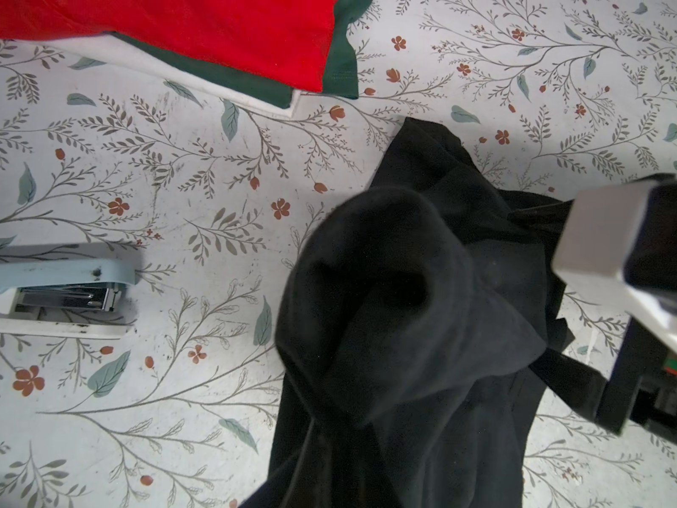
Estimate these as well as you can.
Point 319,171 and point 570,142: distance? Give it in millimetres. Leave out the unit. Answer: 271
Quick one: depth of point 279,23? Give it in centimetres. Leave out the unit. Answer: 22.2
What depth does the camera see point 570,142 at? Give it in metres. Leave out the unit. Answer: 0.302
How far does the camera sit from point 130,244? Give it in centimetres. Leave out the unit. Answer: 22.4
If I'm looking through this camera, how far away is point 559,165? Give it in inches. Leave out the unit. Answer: 11.6
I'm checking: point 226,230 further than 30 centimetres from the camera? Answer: No.
